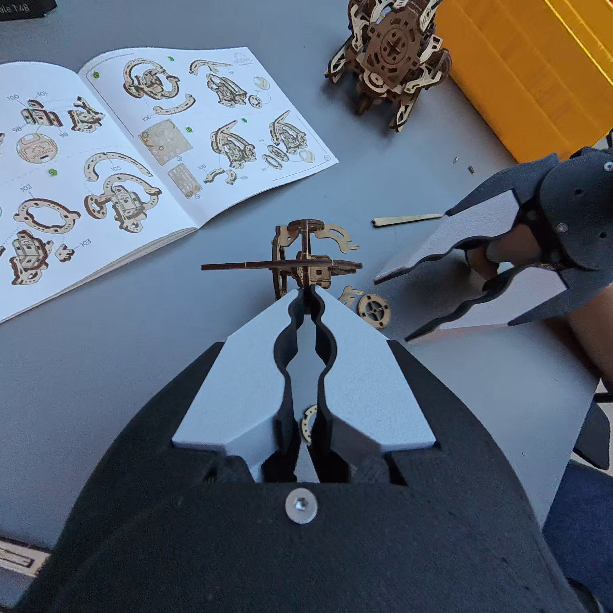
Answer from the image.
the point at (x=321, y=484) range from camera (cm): 5.2
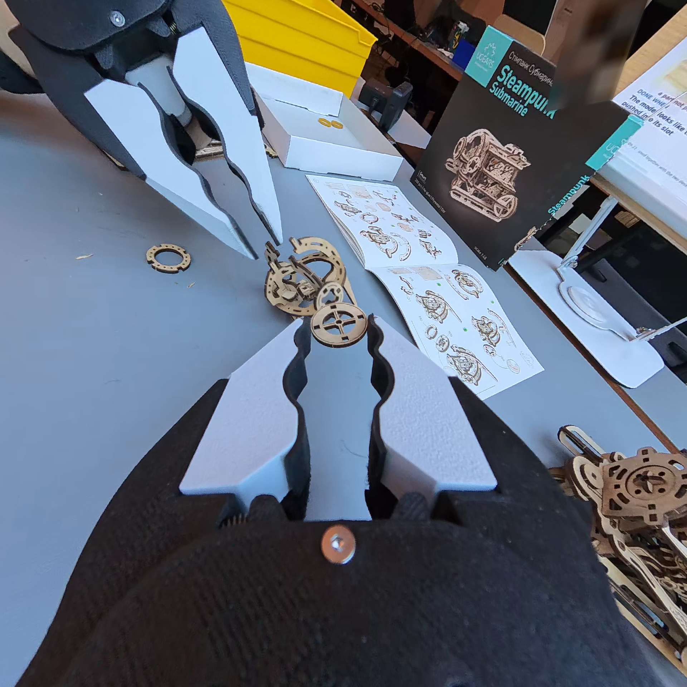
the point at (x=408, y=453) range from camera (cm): 7.0
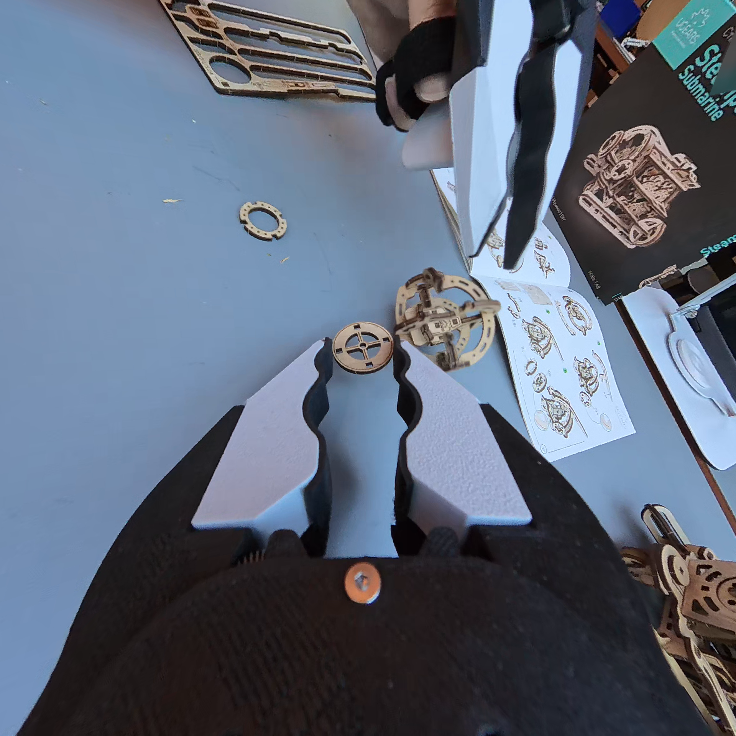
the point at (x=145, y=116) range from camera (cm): 17.1
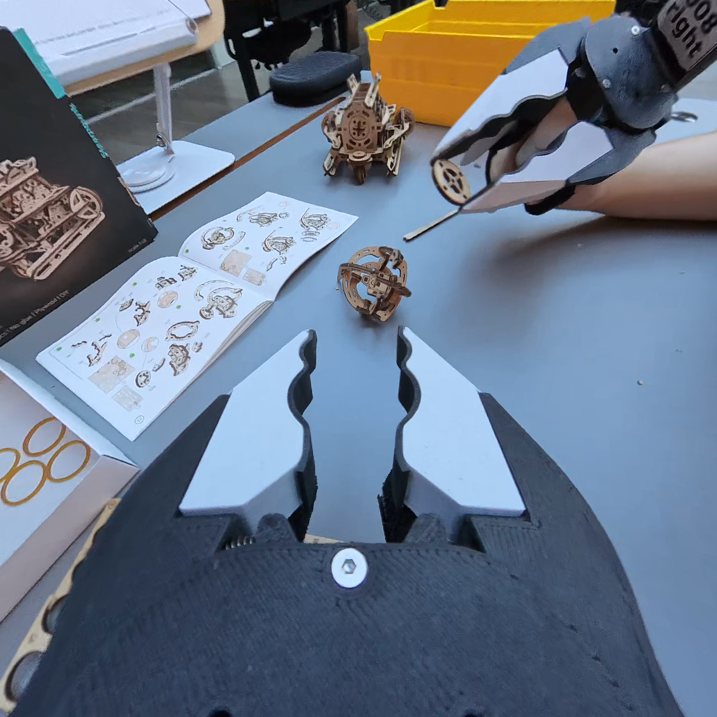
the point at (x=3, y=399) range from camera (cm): 23.8
